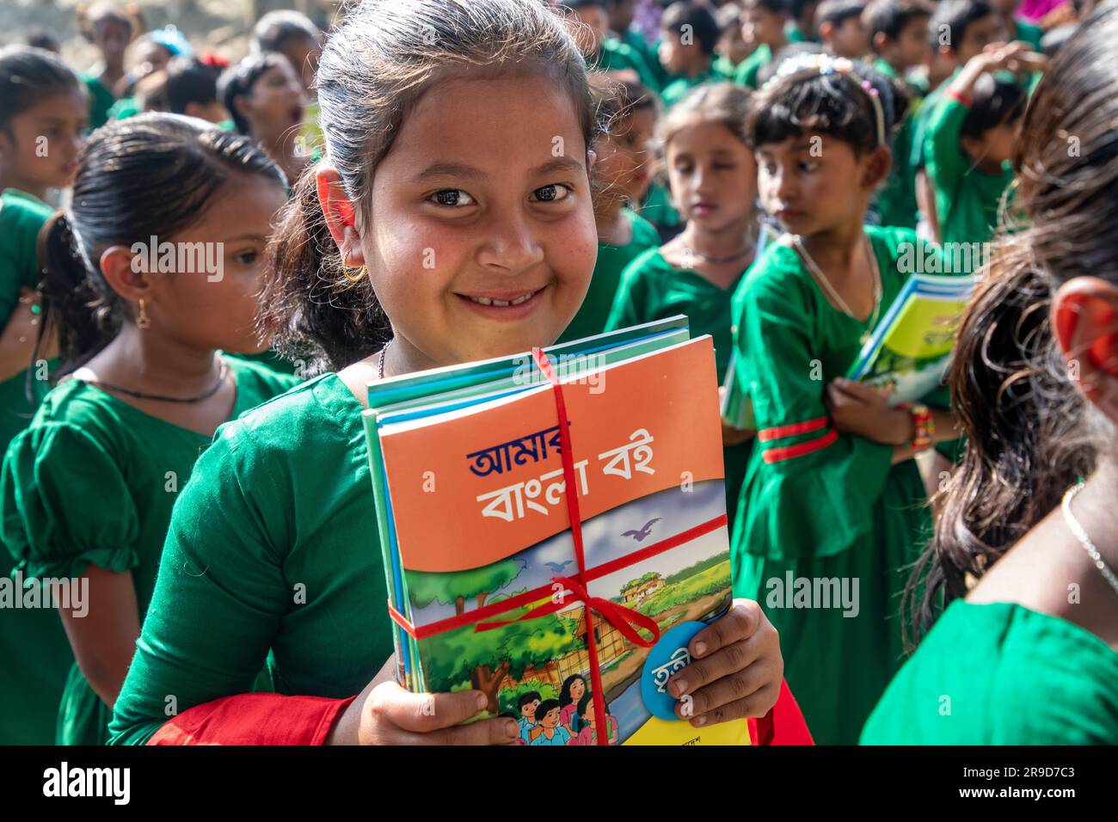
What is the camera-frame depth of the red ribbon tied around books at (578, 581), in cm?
91.8
